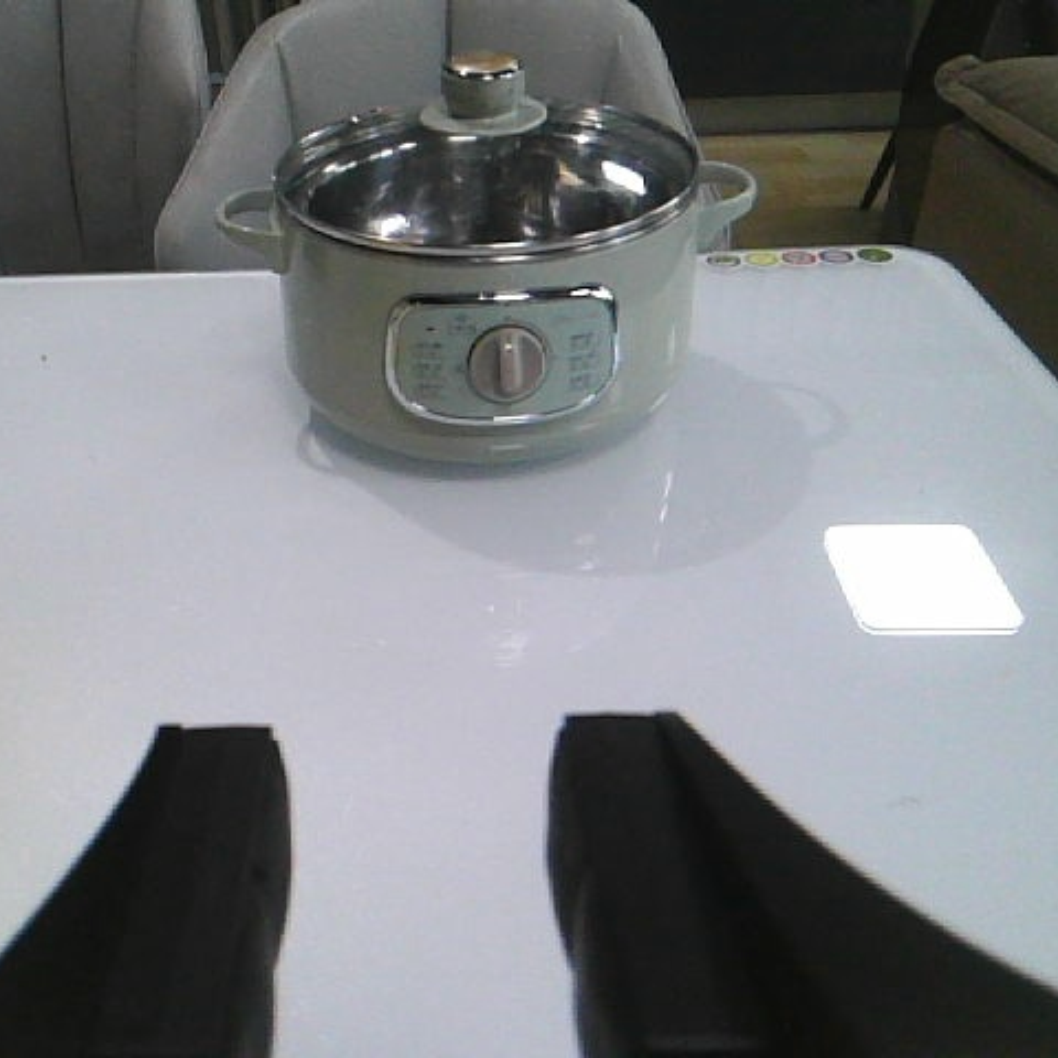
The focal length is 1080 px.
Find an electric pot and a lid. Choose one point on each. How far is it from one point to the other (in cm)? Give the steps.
Electric pot: pixel (481, 252), depth ≈ 52.8 cm
Lid: pixel (578, 166), depth ≈ 59.4 cm
Difference in the image plane ≈ 8.5 cm
Depth difference = 59.4 − 52.8 = 6.6 cm
Straight-line distance = √(difference in the image plane² + depth difference²) = √(8.5² + 6.6²) = 10.8 cm
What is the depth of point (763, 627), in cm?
51.2
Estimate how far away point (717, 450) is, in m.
0.63
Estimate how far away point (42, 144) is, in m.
1.48
